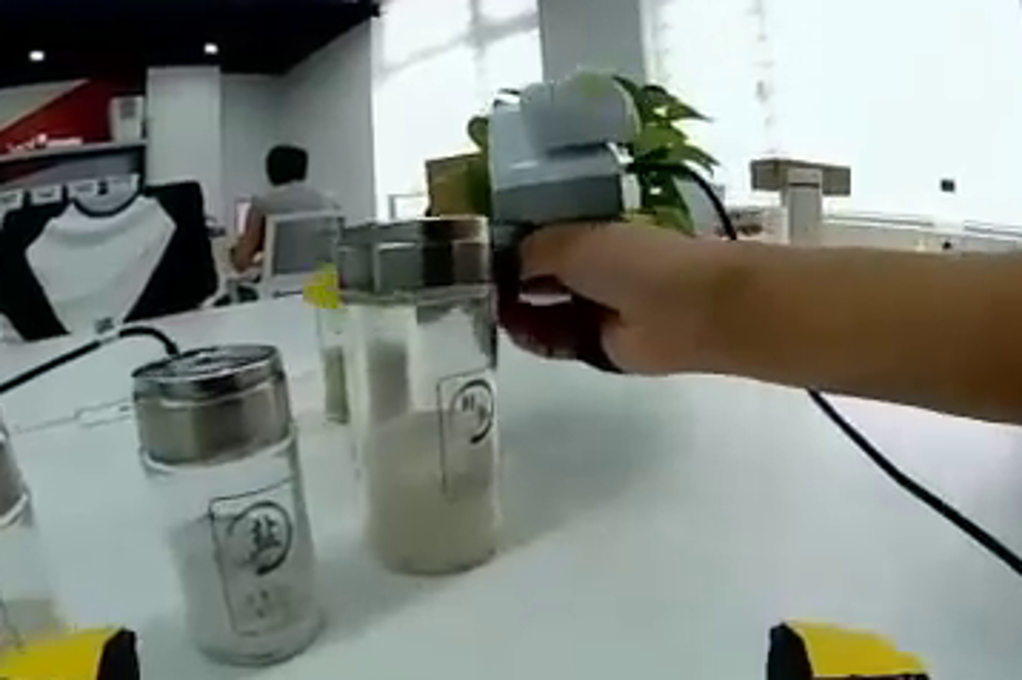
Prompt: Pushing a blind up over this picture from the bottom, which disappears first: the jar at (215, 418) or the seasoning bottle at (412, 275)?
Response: The jar.

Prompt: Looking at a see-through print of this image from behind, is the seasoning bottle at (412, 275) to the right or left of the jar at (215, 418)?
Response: Left.

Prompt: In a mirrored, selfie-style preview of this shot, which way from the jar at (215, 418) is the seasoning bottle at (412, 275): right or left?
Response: Left.

